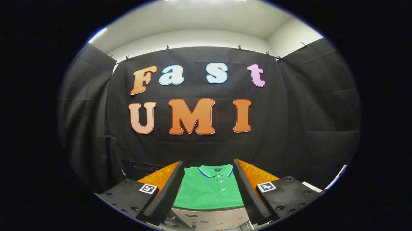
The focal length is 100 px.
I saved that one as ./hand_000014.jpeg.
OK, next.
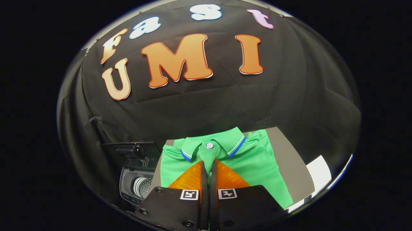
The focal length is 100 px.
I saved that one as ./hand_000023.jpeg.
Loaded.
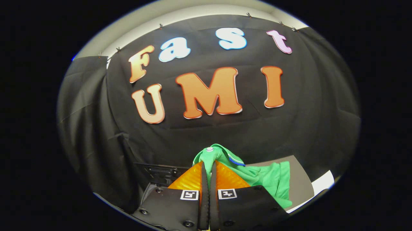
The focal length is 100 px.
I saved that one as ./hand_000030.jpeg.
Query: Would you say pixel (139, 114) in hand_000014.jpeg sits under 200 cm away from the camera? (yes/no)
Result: Yes.
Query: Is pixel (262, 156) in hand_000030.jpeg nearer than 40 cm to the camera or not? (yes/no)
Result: No.
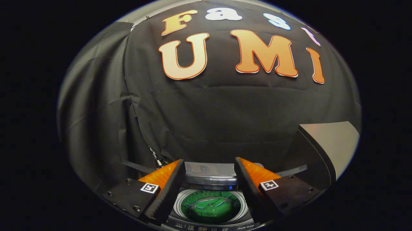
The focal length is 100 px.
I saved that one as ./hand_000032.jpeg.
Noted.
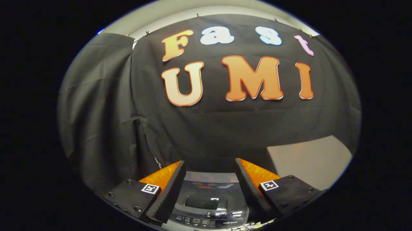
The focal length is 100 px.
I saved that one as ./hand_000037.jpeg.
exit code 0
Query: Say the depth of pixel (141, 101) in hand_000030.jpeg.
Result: 64.8 cm.
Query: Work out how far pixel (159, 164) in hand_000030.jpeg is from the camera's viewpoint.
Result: 87.0 cm.
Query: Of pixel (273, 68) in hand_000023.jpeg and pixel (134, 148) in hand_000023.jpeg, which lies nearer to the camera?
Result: Pixel (134, 148) in hand_000023.jpeg.
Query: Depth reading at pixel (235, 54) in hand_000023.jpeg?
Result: 44.1 cm.
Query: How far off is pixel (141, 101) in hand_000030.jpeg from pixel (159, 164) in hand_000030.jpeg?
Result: 72.6 cm.
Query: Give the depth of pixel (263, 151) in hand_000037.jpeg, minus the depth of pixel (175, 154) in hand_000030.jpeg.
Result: -14.8 cm.
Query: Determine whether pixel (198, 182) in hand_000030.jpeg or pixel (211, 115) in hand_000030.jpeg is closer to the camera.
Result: Pixel (198, 182) in hand_000030.jpeg.
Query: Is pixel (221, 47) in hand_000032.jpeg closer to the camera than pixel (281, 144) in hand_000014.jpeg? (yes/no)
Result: Yes.
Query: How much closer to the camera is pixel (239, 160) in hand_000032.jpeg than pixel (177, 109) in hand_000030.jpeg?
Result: 50.9 cm.
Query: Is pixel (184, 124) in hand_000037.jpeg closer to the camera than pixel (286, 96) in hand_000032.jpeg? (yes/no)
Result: No.
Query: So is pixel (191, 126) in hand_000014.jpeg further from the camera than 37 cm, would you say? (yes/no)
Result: Yes.
